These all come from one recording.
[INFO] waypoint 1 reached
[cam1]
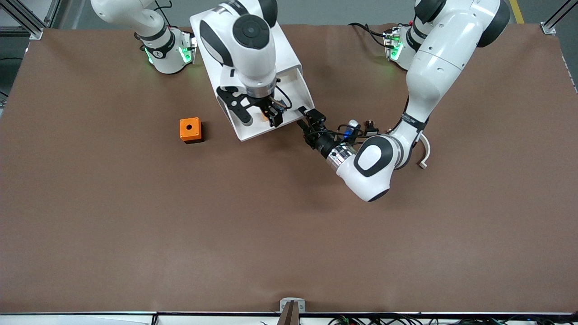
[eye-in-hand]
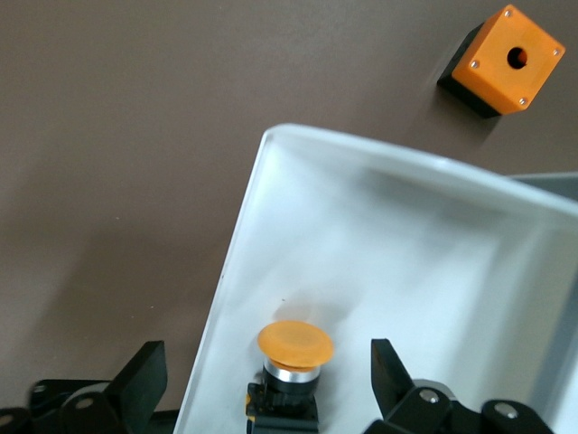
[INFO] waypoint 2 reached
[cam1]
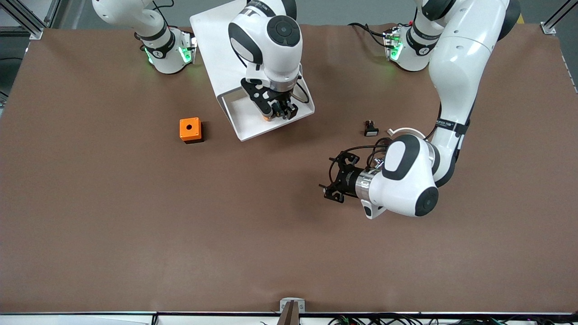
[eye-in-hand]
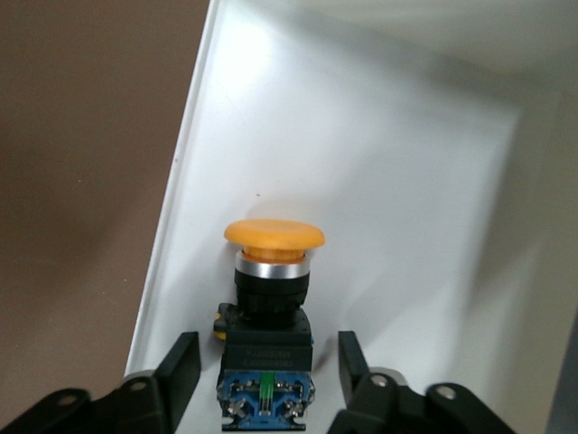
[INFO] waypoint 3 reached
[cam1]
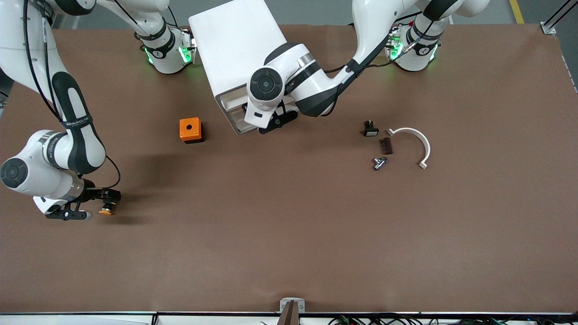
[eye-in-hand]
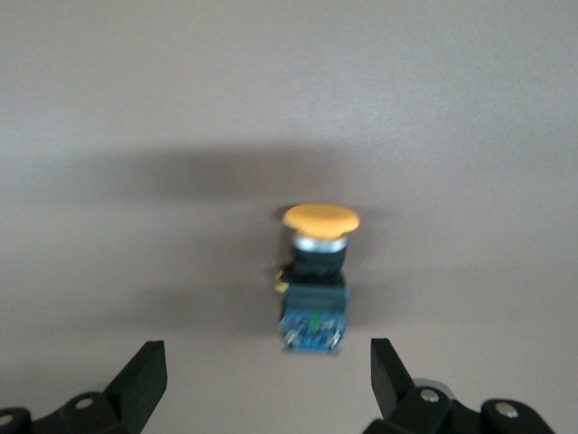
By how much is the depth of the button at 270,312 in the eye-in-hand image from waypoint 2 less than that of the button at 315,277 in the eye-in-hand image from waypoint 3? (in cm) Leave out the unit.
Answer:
6.2
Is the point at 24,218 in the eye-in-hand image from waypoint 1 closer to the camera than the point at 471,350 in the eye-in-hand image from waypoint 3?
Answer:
no
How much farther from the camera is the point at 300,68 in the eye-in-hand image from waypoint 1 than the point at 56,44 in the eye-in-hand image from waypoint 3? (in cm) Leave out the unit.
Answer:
20.6
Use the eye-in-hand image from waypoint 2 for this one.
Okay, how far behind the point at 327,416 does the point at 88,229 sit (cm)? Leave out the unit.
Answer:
18.0
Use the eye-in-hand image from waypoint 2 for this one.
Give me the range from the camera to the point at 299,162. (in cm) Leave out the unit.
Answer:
15.4
